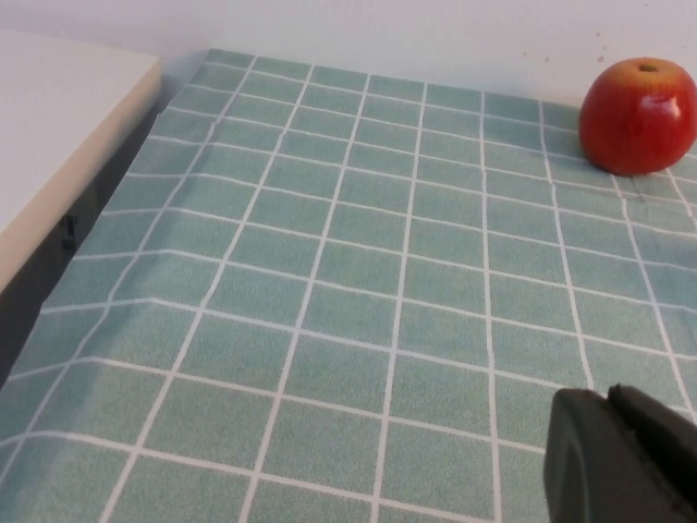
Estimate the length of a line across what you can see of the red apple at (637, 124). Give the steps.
Real size ≈ 8.6 cm
Opposite edges: (637, 59), (637, 174)
Size in pixels = 174 − 59 = 115 px
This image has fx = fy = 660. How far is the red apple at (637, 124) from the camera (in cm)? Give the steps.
Distance from the camera = focal length × real size ÷ size in pixels = 660 × 8.6 ÷ 115 = 49.4 cm
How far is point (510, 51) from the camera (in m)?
0.593
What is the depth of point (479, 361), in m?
0.349
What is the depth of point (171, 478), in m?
0.273
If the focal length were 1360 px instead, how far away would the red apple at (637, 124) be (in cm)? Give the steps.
Distance from the camera = focal length × real size ÷ size in pixels = 1360 × 8.6 ÷ 115 = 101.7 cm
